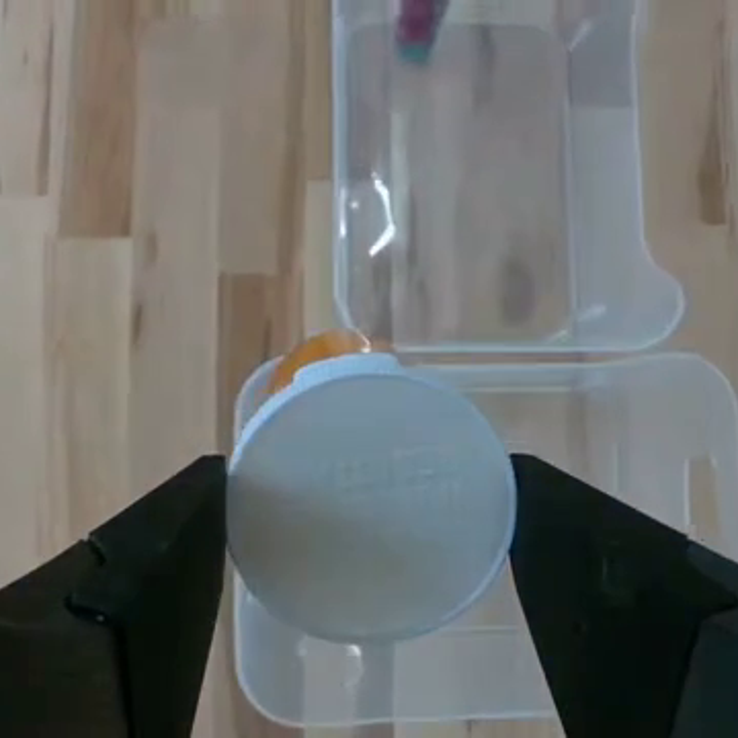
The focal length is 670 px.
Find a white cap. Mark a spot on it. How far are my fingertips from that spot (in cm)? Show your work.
Where the fingertips would meet: pixel (373, 490), depth: about 11.0 cm
White cap: pixel (374, 488), depth: about 9.9 cm
Ahead = object depth - fingertip depth = 9.9 - 11.0 = -1.1 cm
Right of the fingertips: about -0.1 cm
Down from the fingertips: about -0.2 cm
Straight-line distance = sqrt(ahead^2 + right^2 + down^2) = sqrt((-1.1)^2 + (-0.1)^2 + (-0.2)^2) = 1.1 cm
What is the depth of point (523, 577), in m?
0.094
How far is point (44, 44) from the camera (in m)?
0.344
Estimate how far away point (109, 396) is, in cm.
33.2
